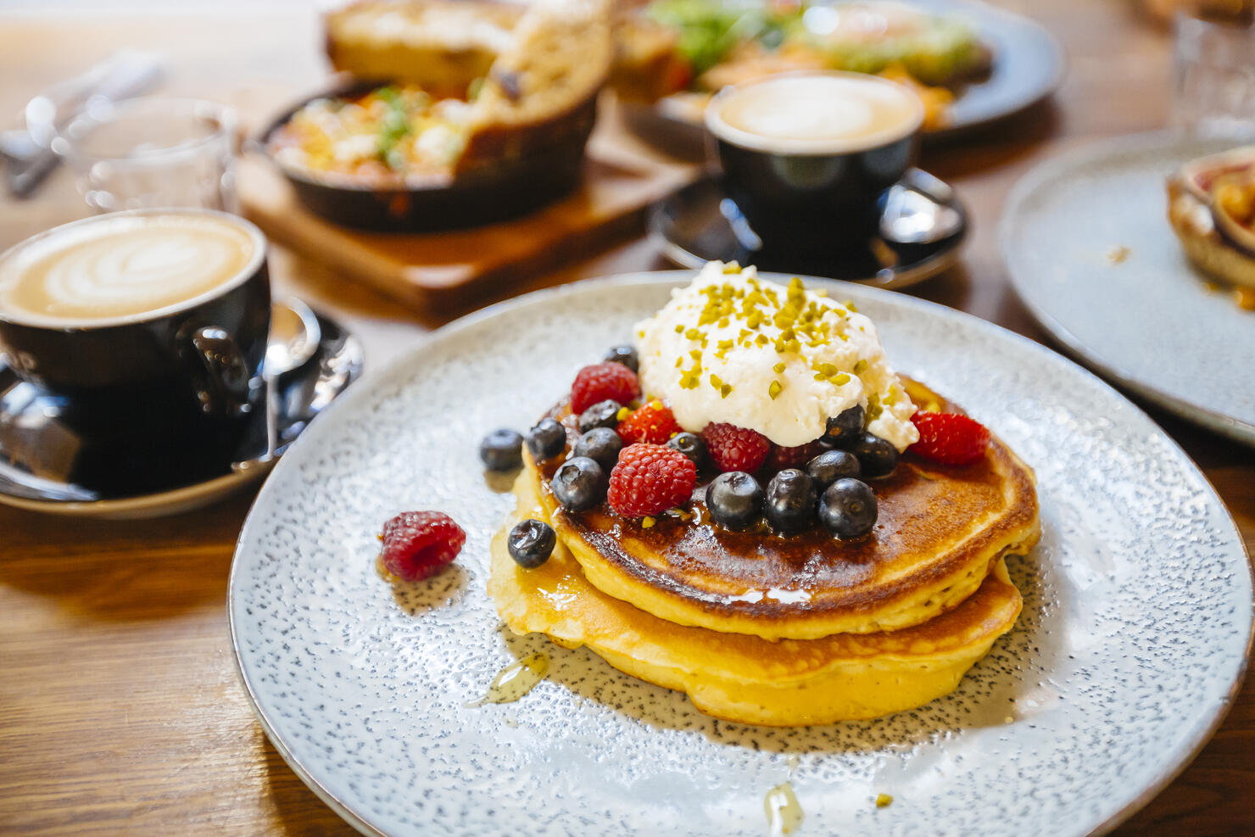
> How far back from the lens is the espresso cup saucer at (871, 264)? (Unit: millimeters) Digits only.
516
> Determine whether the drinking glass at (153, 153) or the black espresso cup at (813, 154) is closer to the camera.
black espresso cup
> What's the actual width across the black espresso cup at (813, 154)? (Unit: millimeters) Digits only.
85
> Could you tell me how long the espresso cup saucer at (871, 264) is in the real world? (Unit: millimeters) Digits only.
138
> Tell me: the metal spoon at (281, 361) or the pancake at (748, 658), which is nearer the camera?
pancake
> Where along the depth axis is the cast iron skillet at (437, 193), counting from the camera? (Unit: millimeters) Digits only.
545
